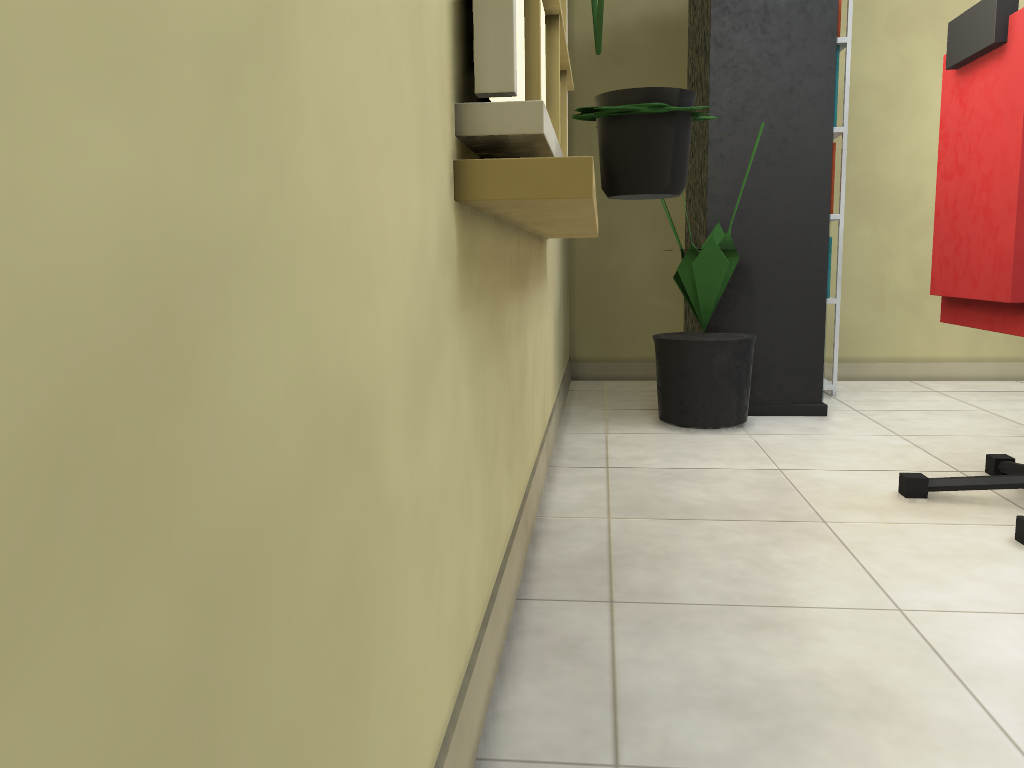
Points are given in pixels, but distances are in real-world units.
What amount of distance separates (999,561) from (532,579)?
1.04 meters

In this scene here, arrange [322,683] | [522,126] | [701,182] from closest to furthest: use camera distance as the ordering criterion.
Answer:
[322,683]
[522,126]
[701,182]

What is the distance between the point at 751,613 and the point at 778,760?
0.48 meters

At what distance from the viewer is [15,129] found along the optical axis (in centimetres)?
25.8

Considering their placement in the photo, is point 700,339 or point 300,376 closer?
point 300,376

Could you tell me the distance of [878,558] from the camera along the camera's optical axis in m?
1.88

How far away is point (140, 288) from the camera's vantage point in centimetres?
32.8

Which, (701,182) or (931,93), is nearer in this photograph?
(701,182)

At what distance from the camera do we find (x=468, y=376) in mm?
1140

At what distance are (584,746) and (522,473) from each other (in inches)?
32.26

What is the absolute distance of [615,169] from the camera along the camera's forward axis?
134.5 cm

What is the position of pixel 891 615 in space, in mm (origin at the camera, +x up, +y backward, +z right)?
(-437, -1581, 717)

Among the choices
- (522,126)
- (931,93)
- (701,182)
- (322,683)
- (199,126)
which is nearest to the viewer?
(199,126)

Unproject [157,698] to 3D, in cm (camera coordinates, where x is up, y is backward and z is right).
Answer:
(-12.8, -34.1, -14.4)

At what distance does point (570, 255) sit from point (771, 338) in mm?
1463

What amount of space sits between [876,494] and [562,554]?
1031 mm

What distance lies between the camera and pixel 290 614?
0.49 meters

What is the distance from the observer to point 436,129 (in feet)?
3.01

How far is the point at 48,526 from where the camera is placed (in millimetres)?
274

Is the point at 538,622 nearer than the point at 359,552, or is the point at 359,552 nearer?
the point at 359,552

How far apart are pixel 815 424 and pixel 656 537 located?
1.63 metres

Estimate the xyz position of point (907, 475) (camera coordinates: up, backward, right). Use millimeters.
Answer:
(-258, -2358, 1114)

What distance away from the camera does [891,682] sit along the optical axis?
133.2cm
